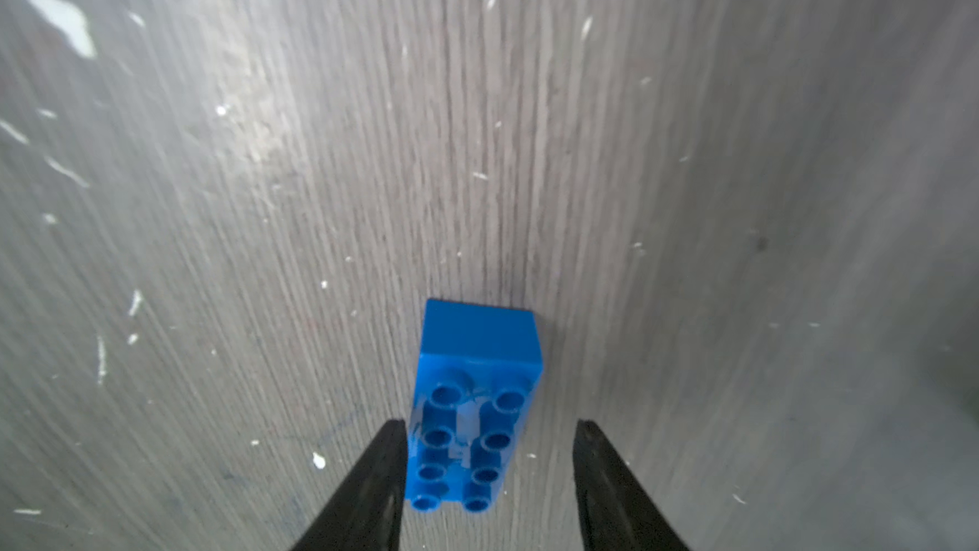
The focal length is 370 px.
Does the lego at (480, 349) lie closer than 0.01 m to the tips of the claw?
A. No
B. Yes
A.
